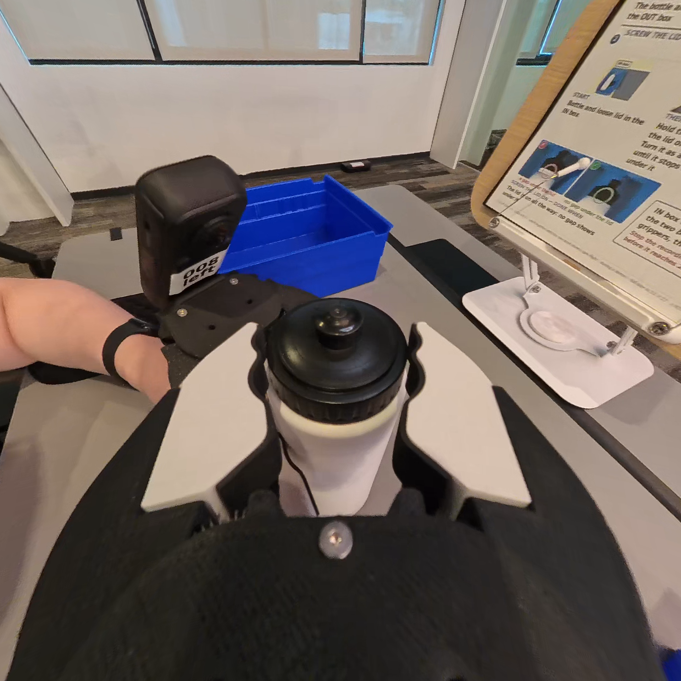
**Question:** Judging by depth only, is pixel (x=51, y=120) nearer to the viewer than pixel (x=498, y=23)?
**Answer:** Yes

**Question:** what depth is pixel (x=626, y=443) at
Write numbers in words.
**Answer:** Three hundred nineteen millimetres

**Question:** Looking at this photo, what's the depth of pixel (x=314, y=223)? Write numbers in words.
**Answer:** Five hundred seventy millimetres

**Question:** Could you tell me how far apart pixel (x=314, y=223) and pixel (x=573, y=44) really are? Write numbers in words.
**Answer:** Four hundred seven millimetres

